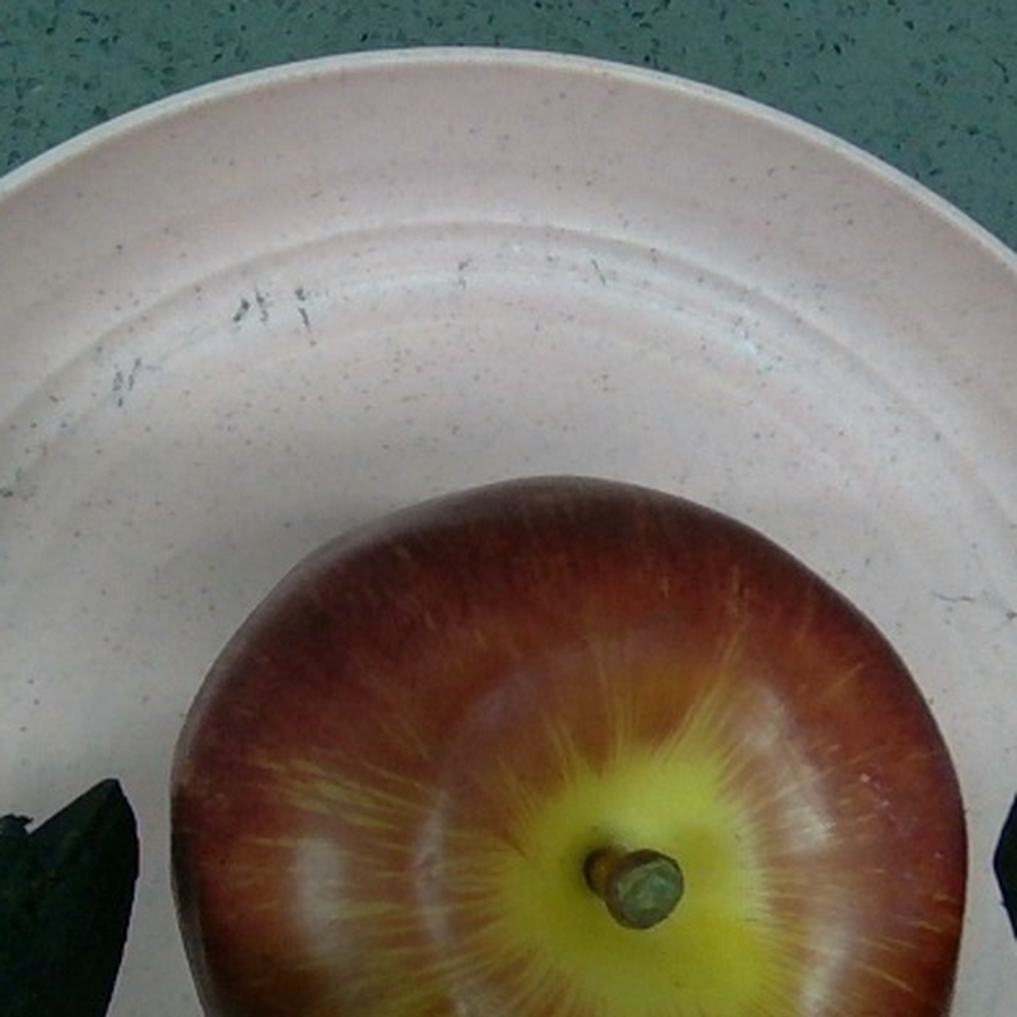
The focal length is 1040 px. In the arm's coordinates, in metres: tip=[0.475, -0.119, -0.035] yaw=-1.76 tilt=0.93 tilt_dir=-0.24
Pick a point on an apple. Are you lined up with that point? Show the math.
Apple: pixel (570, 808)
Going straight down, the gripper lands at: (565, 824)
Offset right in the image ≈ -0.004 m
Offset up in the image ≈ -0.004 m
Image right, in the arm's axes = (cos(yaw), sin(yaw)) = (cos(-1.76), sin(-1.76)) = (-0.188, -0.982)
Image up, in the arm's axes = (-sin(yaw), cos(yaw)) = (0.982, -0.188)
Move = offset right × image right + offset up × image up = -0.004 × (-0.188, -0.982) + (-0.004) × (0.982, -0.188) = (-0.003, 0.005) m
New position = tip + move = (0.475, -0.119) + (-0.003, 0.005) = (0.472, -0.114) m
Length of the move = √((-0.003)² + 0.005²) = 0.006 m
Lined up (within 0.02 m)? 0.006 < 0.02, so yes
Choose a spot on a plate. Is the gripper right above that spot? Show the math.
Plate: pixel (317, 296)
Going straight down, the gripper lands at: (565, 824)
Offset right in the image ≈ -0.032 m
Offset up in the image ≈ 0.087 m
Image right, in the arm's axes = (cos(yaw), sin(yaw)) = (cos(-1.76), sin(-1.76)) = (-0.188, -0.982)
Image up, in the arm's axes = (-sin(yaw), cos(yaw)) = (0.982, -0.188)
Move = offset right × image right + offset up × image up = -0.032 × (-0.188, -0.982) + 0.087 × (0.982, -0.188) = (0.091, 0.015) m
New position = tip + move = (0.475, -0.119) + (0.091, 0.015) = (0.566, -0.104) m
Length of the move = √(0.091² + 0.015²) = 0.092 m
Lined up (within 0.02 m)? 0.092 ≥ 0.02, so no
